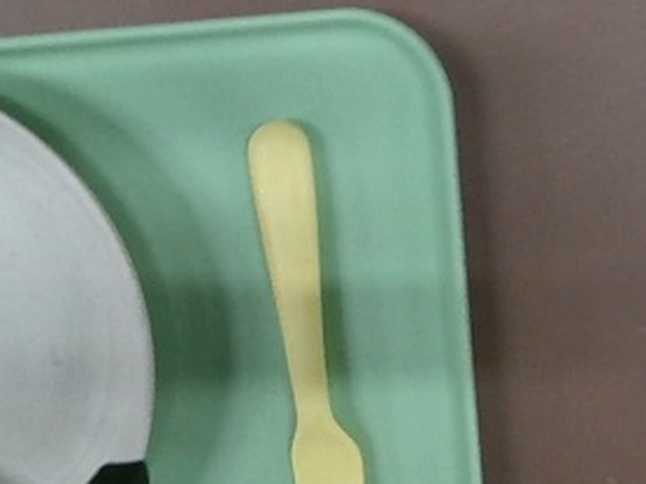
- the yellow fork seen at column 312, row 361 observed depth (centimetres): 32
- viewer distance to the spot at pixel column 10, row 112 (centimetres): 33
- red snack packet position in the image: not in this picture
